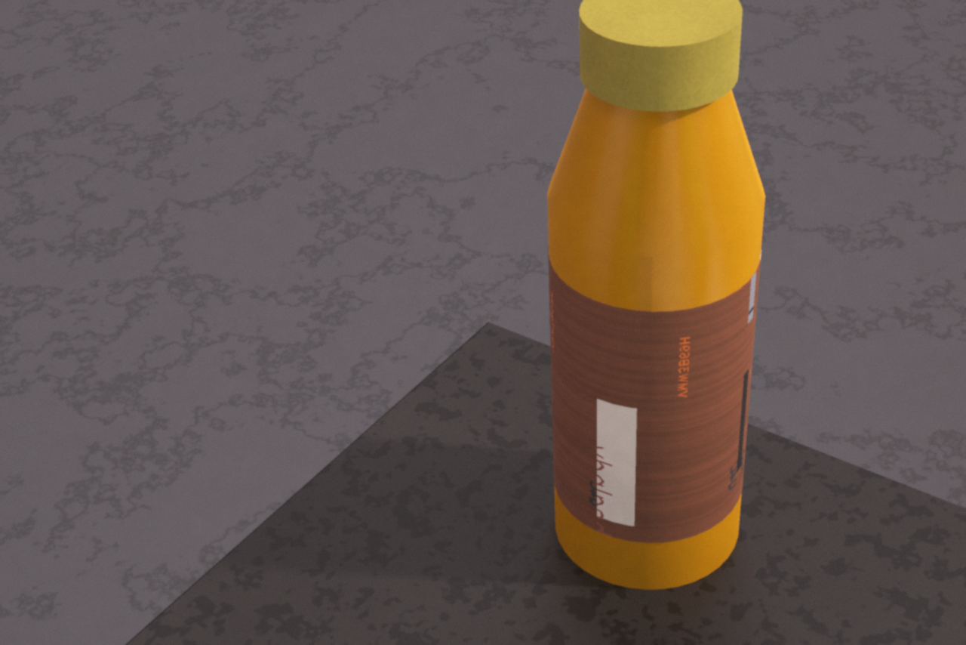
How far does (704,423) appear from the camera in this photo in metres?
0.310

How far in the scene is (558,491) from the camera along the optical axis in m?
0.340

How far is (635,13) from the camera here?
274 mm

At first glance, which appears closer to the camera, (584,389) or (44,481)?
(584,389)

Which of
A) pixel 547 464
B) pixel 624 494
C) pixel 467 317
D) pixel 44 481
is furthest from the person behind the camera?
pixel 467 317

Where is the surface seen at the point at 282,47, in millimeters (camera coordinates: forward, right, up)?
(2506, -337, 462)

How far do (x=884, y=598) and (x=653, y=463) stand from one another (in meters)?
0.065

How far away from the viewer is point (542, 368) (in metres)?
0.403

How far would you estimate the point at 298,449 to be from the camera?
1.693 metres

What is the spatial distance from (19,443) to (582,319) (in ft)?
5.035

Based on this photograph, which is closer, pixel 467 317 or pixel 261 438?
pixel 261 438

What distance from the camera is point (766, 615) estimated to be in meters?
0.330

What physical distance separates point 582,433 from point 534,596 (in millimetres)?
44

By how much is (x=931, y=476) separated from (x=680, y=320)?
1400 mm

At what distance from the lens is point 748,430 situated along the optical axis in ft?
1.244

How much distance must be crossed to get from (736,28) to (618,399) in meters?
0.080

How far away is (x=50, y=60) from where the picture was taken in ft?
8.235

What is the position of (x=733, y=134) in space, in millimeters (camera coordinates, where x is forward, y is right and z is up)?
(282, 48, 36)

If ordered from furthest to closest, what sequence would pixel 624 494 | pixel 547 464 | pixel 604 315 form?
pixel 547 464
pixel 624 494
pixel 604 315

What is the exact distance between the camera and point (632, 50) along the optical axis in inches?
10.45

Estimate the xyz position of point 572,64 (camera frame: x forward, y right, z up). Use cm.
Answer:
(240.9, 14.5, 41.7)

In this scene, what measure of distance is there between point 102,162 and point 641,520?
2019mm

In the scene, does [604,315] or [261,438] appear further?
[261,438]
